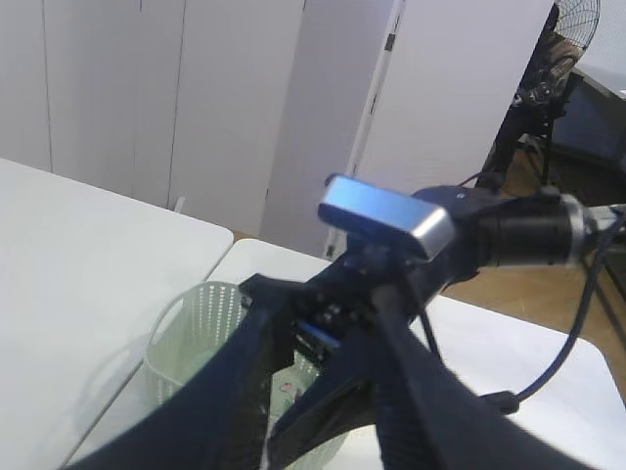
Where along the depth axis is point (304, 125), counting from the camera?
A) 4.12 metres
B) 2.62 metres
C) 6.48 metres
D) 1.66 metres
D

Please tell me the depth of point (54, 149) as seen from the camera.
A) 1.22 metres
B) 0.43 metres
C) 0.61 metres
D) 0.86 metres
A

quick check: point (323, 73) or point (470, 40) closer to cam?
A) point (323, 73)
B) point (470, 40)
B

